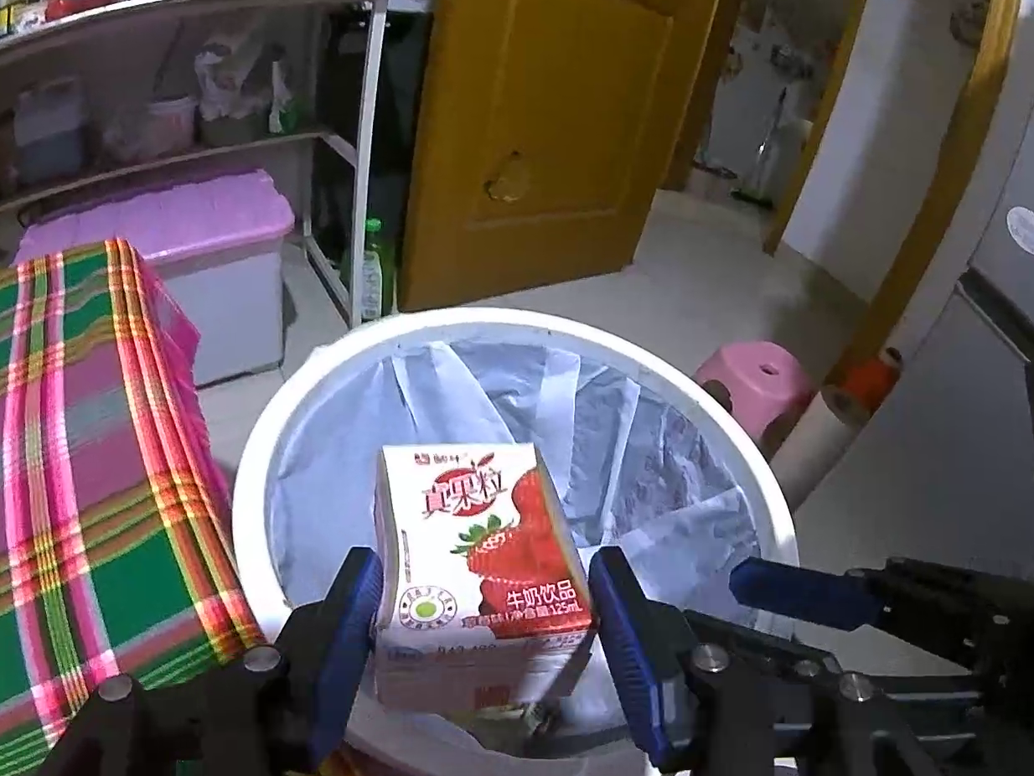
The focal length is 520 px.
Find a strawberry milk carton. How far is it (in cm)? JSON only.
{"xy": [483, 615], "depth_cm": 10.6}
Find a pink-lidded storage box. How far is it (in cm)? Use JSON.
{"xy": [212, 237], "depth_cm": 68.6}
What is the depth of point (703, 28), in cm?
101.5
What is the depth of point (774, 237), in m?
2.077
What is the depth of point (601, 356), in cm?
28.9
